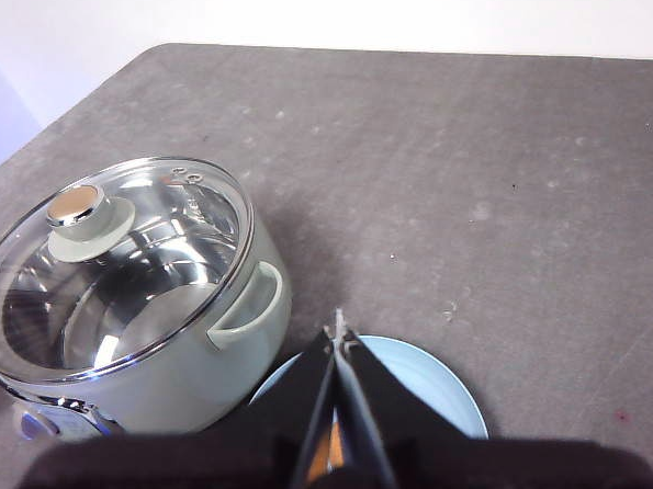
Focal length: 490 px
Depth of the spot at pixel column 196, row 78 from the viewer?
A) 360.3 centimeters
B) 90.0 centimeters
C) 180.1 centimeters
B)

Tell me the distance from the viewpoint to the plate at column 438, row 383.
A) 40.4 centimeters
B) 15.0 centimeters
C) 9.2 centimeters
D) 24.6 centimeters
A)

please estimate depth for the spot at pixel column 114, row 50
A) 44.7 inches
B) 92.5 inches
A)

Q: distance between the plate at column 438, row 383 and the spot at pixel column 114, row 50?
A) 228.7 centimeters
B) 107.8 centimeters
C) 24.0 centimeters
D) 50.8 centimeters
B)

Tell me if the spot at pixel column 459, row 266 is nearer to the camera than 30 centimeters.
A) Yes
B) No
B)

